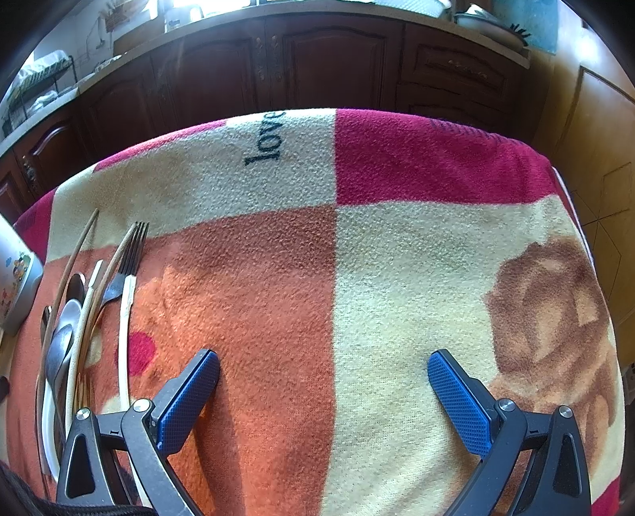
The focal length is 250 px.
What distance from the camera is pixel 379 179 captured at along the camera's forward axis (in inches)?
6.15

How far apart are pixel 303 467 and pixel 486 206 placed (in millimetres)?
196

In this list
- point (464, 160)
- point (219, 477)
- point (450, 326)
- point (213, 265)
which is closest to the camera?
point (219, 477)

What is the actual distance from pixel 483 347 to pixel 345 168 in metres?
0.139

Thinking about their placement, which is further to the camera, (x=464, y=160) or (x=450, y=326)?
(x=464, y=160)

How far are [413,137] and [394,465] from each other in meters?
0.205

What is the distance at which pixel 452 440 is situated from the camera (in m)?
0.074

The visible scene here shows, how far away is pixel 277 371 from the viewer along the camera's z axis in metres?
0.102

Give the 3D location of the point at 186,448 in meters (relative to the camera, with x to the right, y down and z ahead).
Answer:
(-0.061, 0.085, 0.075)

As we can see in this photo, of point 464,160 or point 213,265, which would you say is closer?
point 213,265

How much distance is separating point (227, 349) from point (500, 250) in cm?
18.1

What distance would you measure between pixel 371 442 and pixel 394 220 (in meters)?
0.124

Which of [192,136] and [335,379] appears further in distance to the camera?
[192,136]

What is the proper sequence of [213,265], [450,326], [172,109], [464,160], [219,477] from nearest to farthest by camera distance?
[219,477], [450,326], [213,265], [464,160], [172,109]

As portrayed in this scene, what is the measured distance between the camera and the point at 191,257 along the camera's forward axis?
0.143 metres

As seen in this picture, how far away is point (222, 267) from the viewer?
0.453ft

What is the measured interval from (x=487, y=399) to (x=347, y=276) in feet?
0.310

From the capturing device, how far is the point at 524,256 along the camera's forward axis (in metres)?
0.132

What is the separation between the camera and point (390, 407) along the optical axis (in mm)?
90

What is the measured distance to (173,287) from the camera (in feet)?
0.426

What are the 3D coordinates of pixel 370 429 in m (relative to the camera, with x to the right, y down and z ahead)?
(0.022, 0.071, 0.084)

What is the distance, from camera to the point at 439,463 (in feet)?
0.224

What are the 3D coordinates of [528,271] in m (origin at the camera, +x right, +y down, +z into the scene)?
(0.149, 0.005, 0.127)
